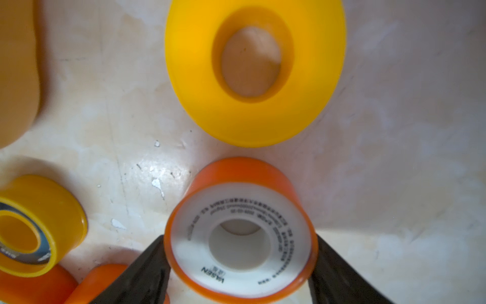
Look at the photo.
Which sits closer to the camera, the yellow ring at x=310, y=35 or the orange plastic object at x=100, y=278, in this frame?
yellow ring
